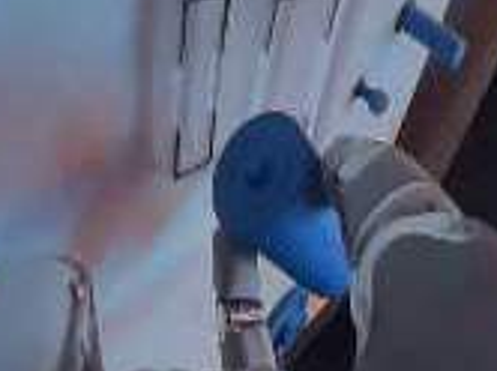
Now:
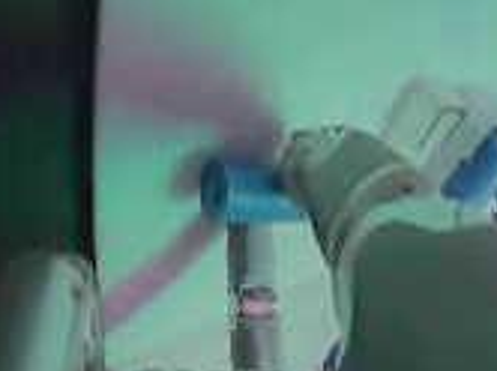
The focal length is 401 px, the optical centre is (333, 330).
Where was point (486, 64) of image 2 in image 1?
out of view
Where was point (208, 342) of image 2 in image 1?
out of view
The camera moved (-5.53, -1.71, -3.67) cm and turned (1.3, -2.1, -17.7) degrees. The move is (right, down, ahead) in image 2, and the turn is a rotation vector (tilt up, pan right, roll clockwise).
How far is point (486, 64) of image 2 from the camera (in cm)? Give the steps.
Match in image 1: out of view, so can't triangulate
Depth ≈ 15.6 cm
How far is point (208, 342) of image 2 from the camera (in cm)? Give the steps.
Match in image 1: out of view, so can't triangulate
Depth ≈ 19.7 cm
